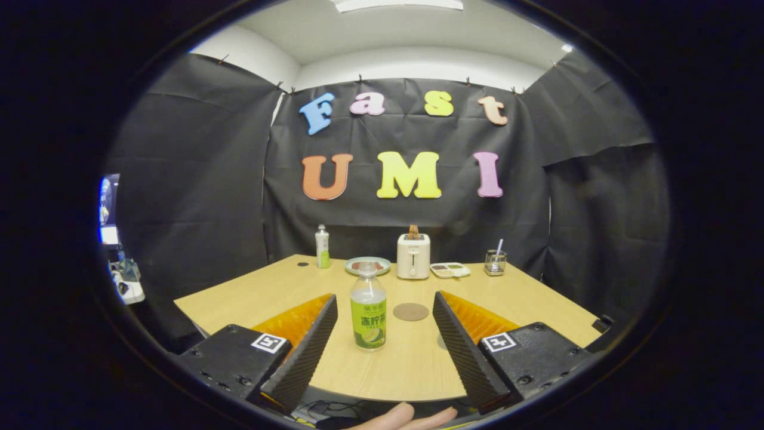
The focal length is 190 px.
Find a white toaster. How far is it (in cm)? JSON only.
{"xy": [413, 255], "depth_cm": 66.2}
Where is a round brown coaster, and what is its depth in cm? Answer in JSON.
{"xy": [410, 312], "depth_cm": 42.8}
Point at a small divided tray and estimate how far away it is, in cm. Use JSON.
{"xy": [450, 270], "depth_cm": 72.0}
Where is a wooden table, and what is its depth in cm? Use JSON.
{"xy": [256, 292], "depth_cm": 44.3}
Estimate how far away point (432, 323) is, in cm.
36.9
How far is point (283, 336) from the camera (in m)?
0.075
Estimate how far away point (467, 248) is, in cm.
94.5
